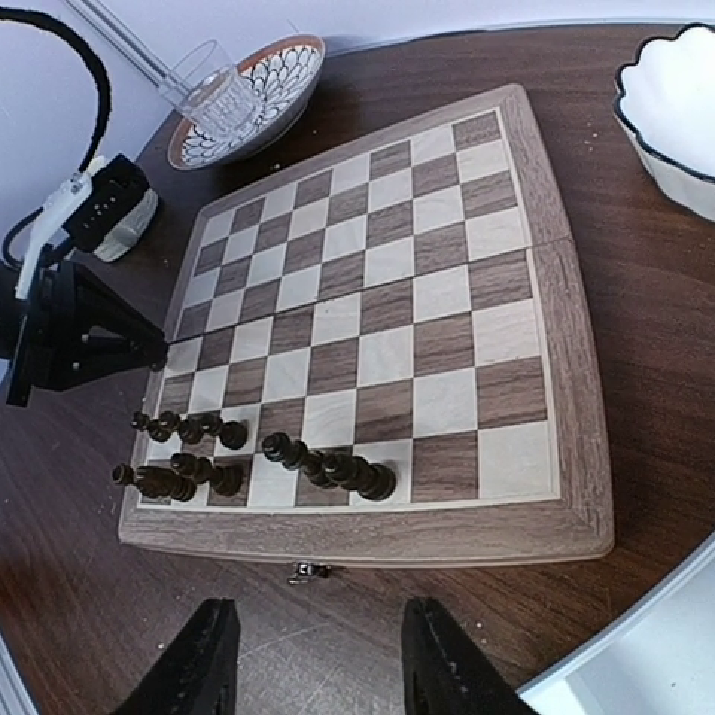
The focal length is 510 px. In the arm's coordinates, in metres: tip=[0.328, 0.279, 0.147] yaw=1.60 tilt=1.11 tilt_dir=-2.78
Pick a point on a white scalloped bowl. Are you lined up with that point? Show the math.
White scalloped bowl: at (699, 93)
Where the gripper would land if it went straight down: (492, 628)
Error right in the image ≈ 0.204 m
Error up in the image ≈ 0.242 m
Image right, in the arm's axes = (cos(yaw), sin(yaw)) = (cos(1.60), sin(1.60)) = (-0.029, 1.000)
Image up, in the arm's axes = (-sin(yaw), cos(yaw)) = (-1.000, -0.029)
Move = error right · image right + error up · image up = 0.204 · (-0.029, 1.000) + 0.242 · (-1.000, -0.029) = (-0.248, 0.197) m
New position = tip + move = (0.328, 0.279) + (-0.248, 0.197) = (0.080, 0.476) m
Length of the move = √((-0.248)² + 0.197²) = 0.317 m
Lined up (within 0.02 m)? 0.317 ≥ 0.02, so no
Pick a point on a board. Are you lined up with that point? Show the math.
Board: at (379, 304)
Where the gripper would land if it went straight down: (492, 628)
Error right in the image ≈ -0.026 m
Error up in the image ≈ 0.165 m
Image right, in the arm's axes = (cos(yaw), sin(yaw)) = (cos(1.60), sin(1.60)) = (-0.029, 1.000)
Image up, in the arm's axes = (-sin(yaw), cos(yaw)) = (-1.000, -0.029)
Move = error right · image right + error up · image up = -0.026 · (-0.029, 1.000) + 0.165 · (-1.000, -0.029) = (-0.164, -0.031) m
New position = tip + move = (0.328, 0.279) + (-0.164, -0.031) = (0.164, 0.248) m
Length of the move = √((-0.164)² + (-0.031)²) = 0.167 m
Lined up (within 0.02 m)? 0.167 ≥ 0.02, so no
